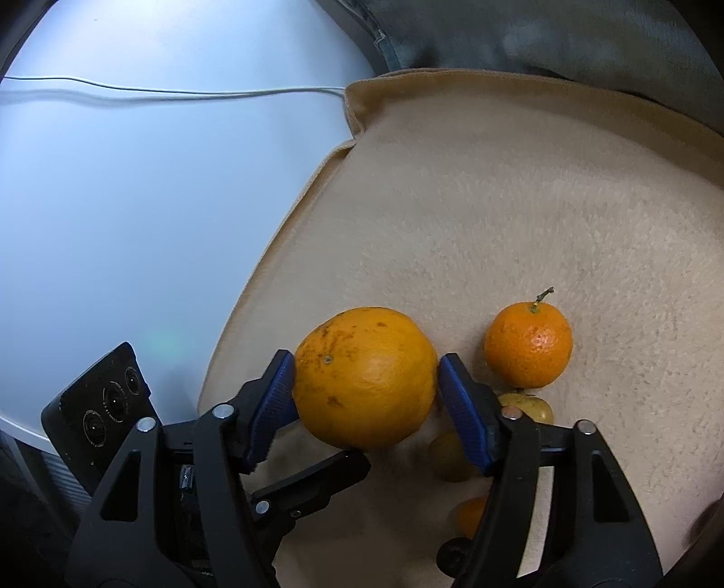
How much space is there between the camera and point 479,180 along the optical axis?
146 millimetres

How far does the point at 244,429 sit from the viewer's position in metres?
0.07

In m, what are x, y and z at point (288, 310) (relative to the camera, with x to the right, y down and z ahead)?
(-0.059, 0.019, 0.217)

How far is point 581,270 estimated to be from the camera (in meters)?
0.10

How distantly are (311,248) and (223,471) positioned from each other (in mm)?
190

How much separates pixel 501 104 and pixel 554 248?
10.9cm

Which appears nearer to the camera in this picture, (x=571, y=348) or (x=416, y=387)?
(x=571, y=348)

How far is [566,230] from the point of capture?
106 mm

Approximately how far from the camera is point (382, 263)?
0.569ft

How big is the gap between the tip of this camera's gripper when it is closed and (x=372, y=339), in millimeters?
23

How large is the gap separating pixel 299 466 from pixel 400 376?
0.12 meters

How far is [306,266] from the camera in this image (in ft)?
0.72

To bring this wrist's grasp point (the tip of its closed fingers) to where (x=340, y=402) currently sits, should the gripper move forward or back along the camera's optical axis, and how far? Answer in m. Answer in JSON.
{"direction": "back", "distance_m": 0.028}

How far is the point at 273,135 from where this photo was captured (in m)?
0.20

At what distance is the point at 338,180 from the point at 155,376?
0.28 m

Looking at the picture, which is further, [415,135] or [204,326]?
[204,326]

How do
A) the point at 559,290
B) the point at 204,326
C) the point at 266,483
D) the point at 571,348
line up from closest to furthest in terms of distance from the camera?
1. the point at 571,348
2. the point at 559,290
3. the point at 266,483
4. the point at 204,326

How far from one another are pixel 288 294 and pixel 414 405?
0.15 m

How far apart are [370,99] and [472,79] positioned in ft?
0.32

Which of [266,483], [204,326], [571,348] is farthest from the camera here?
[204,326]

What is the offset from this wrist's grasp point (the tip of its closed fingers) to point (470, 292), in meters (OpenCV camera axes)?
(0.052, -0.033, 0.003)

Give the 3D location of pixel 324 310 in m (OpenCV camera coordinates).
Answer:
(-0.027, 0.017, 0.192)

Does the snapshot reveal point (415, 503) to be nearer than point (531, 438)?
No

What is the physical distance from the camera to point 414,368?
108 mm

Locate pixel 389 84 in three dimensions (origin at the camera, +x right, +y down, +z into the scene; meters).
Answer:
(0.021, -0.167, 0.186)

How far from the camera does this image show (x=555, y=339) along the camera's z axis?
0.264 feet

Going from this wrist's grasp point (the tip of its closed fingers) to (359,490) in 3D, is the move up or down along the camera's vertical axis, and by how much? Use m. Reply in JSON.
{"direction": "down", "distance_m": 0.079}
